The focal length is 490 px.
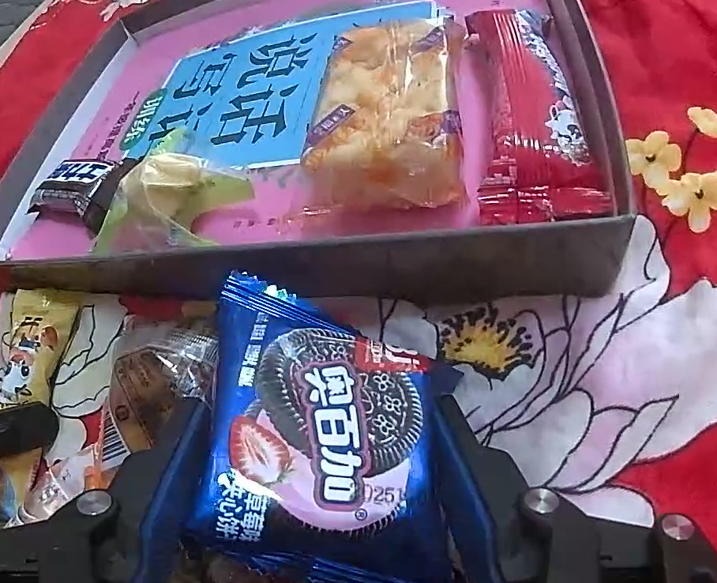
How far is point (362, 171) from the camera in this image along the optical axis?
138 millimetres

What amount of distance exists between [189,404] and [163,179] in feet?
0.31

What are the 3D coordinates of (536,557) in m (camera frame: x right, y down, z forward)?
(0.030, 0.043, 0.067)

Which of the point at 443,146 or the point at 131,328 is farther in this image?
the point at 131,328

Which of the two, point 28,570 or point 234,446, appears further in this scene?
point 234,446

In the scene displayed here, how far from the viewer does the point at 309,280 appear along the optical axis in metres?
0.14

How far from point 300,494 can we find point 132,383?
69mm

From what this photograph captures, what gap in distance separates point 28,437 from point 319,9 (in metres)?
0.27

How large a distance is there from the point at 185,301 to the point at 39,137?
189mm

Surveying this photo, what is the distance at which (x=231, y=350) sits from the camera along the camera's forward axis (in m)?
0.11

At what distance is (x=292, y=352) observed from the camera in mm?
112

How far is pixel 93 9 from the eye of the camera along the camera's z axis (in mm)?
416

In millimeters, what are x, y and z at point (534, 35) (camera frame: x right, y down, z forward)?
(64, -90, 147)

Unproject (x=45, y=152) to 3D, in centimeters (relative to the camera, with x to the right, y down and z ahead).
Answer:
(-19.8, -8.9, 25.3)

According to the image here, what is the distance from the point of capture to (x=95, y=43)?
0.926 ft

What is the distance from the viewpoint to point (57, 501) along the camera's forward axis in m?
0.13

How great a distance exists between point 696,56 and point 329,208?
169 mm

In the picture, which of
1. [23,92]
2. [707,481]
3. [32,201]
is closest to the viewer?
[707,481]

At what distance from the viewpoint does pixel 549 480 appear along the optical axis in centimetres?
10.5

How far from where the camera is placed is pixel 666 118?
14.5 centimetres

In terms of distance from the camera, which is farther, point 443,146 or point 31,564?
point 443,146

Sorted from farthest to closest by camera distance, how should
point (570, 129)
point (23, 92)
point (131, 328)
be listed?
point (23, 92), point (131, 328), point (570, 129)

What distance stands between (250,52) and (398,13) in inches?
3.38
